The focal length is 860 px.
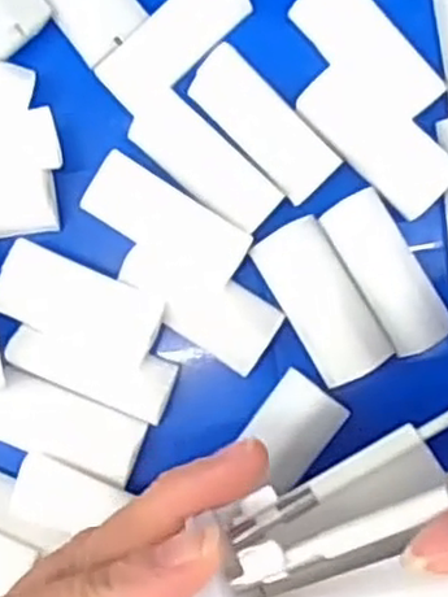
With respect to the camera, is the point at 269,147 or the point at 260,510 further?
the point at 269,147

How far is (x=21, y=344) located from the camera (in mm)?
236

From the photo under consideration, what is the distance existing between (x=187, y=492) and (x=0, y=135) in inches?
4.71

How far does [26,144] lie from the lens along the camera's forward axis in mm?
239

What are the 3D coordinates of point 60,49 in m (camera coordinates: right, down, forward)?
(-0.047, -0.071, 0.247)

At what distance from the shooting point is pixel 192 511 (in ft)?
0.56

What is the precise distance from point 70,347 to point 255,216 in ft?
0.21

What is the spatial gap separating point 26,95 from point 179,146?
0.148 feet

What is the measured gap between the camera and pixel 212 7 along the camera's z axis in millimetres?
236

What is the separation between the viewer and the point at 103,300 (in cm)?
23.6

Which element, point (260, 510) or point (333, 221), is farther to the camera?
point (333, 221)

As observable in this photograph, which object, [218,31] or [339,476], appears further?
[218,31]

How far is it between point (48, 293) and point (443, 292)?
0.11 meters

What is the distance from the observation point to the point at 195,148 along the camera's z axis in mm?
244

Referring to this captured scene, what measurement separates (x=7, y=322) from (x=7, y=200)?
34mm

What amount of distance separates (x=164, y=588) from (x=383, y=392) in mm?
109

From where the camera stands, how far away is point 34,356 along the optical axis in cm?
23.6

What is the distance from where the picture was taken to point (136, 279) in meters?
0.23

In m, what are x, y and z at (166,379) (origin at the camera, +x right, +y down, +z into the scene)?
(-0.016, 0.022, 0.236)

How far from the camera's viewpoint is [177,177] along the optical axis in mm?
244

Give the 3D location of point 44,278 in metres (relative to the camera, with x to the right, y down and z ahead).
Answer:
(-0.050, -0.005, 0.236)
